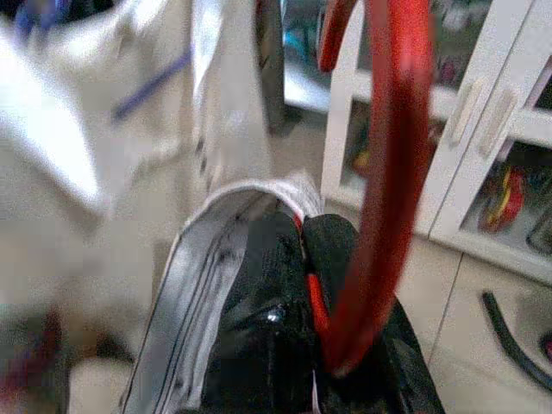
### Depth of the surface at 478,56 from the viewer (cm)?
68.1 centimeters.

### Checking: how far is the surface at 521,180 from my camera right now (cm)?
88.6 centimeters.

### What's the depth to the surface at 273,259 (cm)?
6.8 centimeters.

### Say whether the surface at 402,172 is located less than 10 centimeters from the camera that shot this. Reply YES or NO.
YES.

